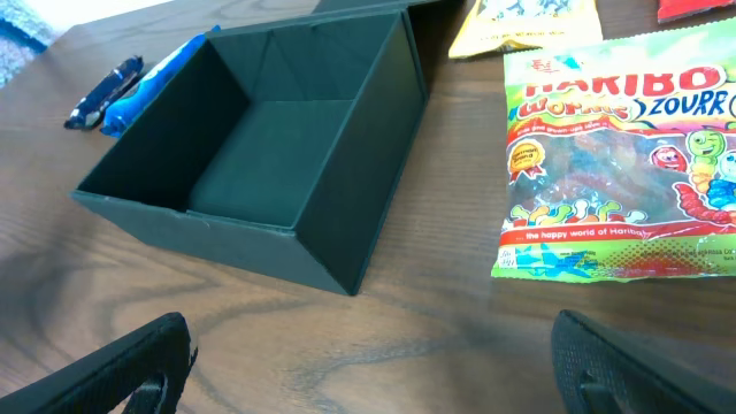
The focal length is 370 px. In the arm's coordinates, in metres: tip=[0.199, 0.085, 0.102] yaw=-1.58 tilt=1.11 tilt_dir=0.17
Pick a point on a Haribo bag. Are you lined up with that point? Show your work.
Haribo bag: at (622, 143)
Going straight down, the gripper lands at: (443, 413)
Error right in the image ≈ 0.122 m
Error up in the image ≈ 0.131 m
Image right, in the arm's axes = (cos(yaw), sin(yaw)) = (cos(-1.58), sin(-1.58)) = (-0.009, -1.000)
Image up, in the arm's axes = (-sin(yaw), cos(yaw)) = (1.000, -0.009)
Move = error right * image right + error up * image up = 0.122 * (-0.009, -1.000) + 0.131 * (1.000, -0.009) = (0.130, -0.123) m
New position = tip + move = (0.199, 0.085) + (0.130, -0.123) = (0.329, -0.038) m
Distance to move = sqrt(0.130^2 + (-0.123)^2) = 0.179 m
Lined up (within 0.02 m)? 0.179 >= 0.02, so no
